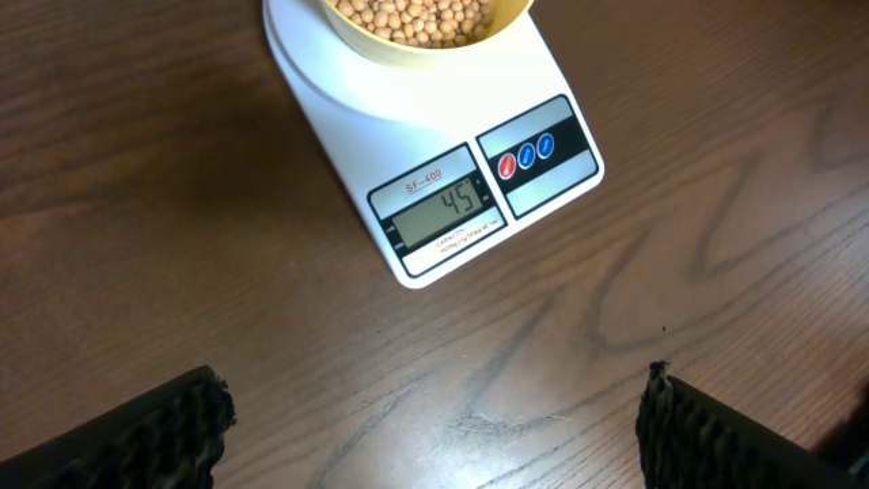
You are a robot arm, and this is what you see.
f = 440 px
Q1. What translation, sideways and vertical only, points the jaws at the scale located at x=463, y=151 (centimeters)? Just the number. Count right and up as positive.
A1. 1.5, 0.8

Q2. How far across, left or right, is the display located at x=454, y=203 from the jaws (centimeters)? Just the number. Positive means right.
A2. 0.9

Q3. Gripper needs to go left or right to reach the bowl located at x=384, y=52?
A3. left

Q4. how far forward must the claw go to be level with the bowl located at x=384, y=52
In centimeters, please. Just the number.
A4. 14.5

Q5. Where does the bowl located at x=384, y=52 lie vertically with respect to the gripper's line of approach, according to the wrist camera (centimeters)? Just the number. Use signs: + is up.
A5. 6.3

